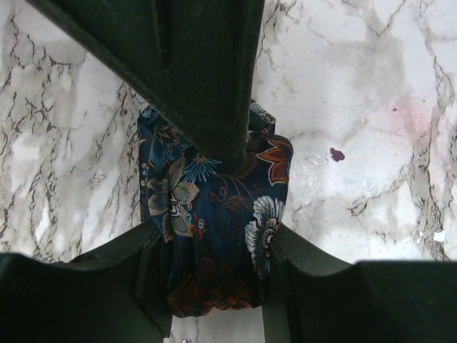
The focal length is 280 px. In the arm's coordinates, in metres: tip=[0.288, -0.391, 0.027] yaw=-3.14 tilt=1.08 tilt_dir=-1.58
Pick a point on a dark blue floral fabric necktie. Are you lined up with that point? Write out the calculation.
Dark blue floral fabric necktie: at (216, 211)
Spot straight below the gripper: (218, 210)
Gap right in the image ≈ 0.001 m
Gap up in the image ≈ -0.005 m
Image right, in the arm's axes = (cos(yaw), sin(yaw)) = (cos(-3.14), sin(-3.14)) = (-1.000, -0.002)
Image up, in the arm's axes = (-sin(yaw), cos(yaw)) = (0.002, -1.000)
Move = gap right * image right + gap up * image up = 0.001 * (-1.000, -0.002) + (-0.005) * (0.002, -1.000) = (-0.001, 0.005) m
Goal = tip + move = (0.288, -0.391) + (-0.001, 0.005) = (0.287, -0.386) m
Length of the move = sqrt((-0.001)^2 + 0.005^2) = 0.005 m
Lined up (within 0.02 m)? 0.005 < 0.02, so yes
